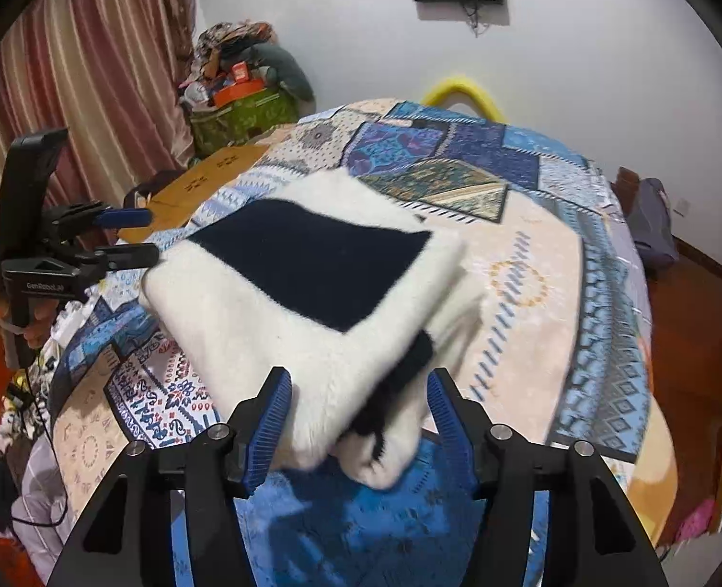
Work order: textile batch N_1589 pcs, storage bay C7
The dark strip at column 396, row 375 — depth, in cm?
Answer: 16 cm.
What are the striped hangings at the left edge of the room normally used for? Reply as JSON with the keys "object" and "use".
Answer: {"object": "curtain", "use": "covering a window or opening to block light and give privacy"}
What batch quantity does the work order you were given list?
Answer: N_1589 pcs
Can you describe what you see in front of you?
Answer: A folded white fabric item with a wide black band lies on a table with a patchwork-patterned cover, with my black gripper fingers in the foreground and another gripper device at the left.
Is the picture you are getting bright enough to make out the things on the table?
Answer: Yes, the scene is lit well enough to see them clearly.
